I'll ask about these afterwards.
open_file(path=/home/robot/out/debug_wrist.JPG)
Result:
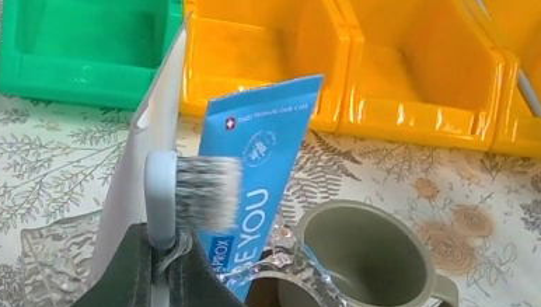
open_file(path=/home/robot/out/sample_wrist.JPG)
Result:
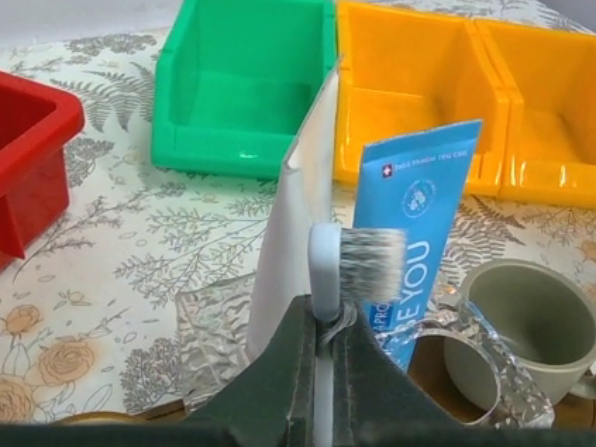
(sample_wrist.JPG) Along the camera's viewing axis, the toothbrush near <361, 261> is 5 inches out.
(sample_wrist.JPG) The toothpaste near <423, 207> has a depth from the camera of 8 inches.
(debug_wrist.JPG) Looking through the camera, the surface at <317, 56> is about 19 inches away.
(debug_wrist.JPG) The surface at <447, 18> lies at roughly 21 inches from the camera.
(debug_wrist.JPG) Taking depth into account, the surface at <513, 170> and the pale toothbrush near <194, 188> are 17 inches apart.
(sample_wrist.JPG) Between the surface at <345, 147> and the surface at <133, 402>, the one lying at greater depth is the surface at <345, 147>.
